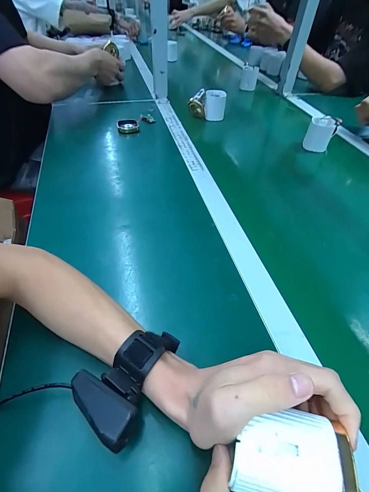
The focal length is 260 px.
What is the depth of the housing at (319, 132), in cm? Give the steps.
Edges: (327, 116), (312, 152)
Physical span ≈ 9.7 cm
Apparent span = √((327 − 312)² + (152 − 116)²) = 39 px
Depth = focal length × physical span / apparent span = 260 × 9.7 / 39 = 64.7 cm
